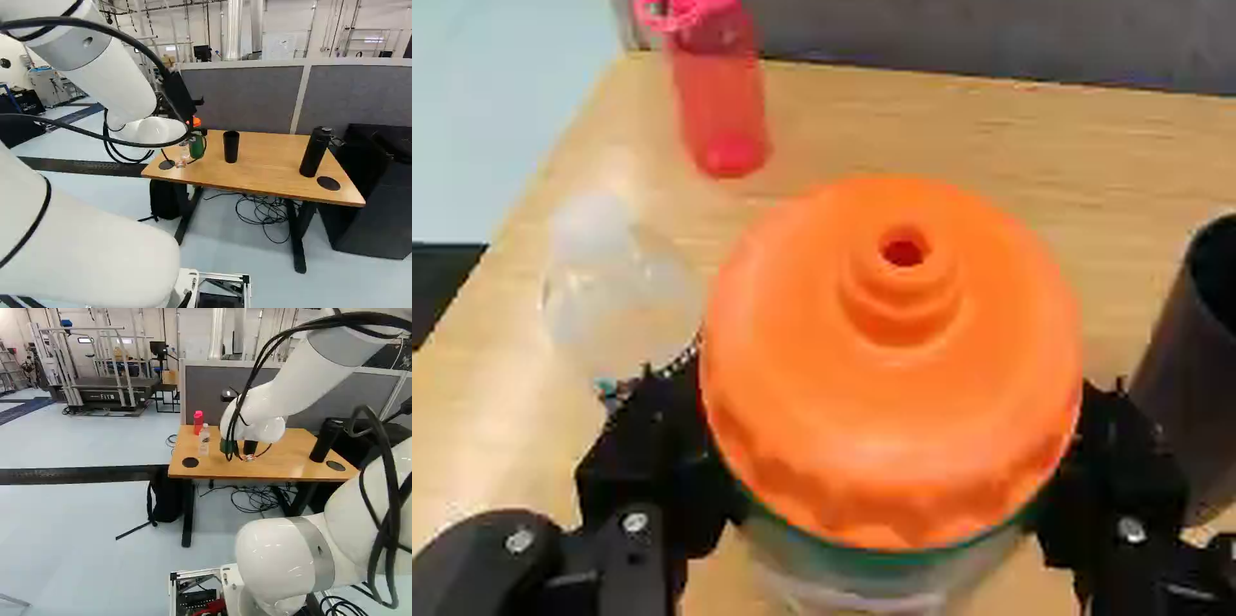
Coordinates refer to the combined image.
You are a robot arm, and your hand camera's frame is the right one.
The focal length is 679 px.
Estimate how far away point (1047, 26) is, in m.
0.643
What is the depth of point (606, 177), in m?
0.551
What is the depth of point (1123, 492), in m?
0.127
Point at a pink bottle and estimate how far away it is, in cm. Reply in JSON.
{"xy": [719, 92], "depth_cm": 49.5}
